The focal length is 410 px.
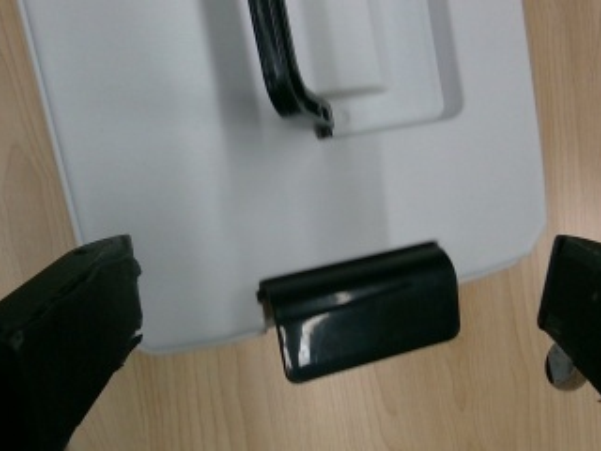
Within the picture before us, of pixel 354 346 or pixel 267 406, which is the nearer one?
pixel 354 346

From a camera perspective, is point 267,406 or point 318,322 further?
point 267,406

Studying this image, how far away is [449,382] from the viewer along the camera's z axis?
0.32m

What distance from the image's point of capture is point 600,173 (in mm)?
336

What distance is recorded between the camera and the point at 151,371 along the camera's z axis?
275 mm

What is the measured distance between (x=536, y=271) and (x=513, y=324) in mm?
47

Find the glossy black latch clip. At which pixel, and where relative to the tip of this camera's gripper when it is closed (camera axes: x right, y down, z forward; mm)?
[361, 309], offset (11, 22, 27)

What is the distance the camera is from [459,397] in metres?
0.32

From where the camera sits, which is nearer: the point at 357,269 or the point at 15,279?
the point at 357,269

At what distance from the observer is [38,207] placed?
0.843ft

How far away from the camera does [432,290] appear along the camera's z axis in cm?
14.3

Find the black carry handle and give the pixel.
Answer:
(284, 64)

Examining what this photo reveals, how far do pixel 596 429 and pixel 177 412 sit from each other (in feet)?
1.15

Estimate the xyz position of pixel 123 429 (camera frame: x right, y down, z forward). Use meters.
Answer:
(-0.119, 0.136, 0.273)

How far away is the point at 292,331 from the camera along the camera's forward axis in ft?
0.44

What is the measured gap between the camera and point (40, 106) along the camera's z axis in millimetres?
255

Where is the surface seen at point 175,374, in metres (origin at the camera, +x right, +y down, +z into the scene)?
(-0.085, 0.101, 0.278)
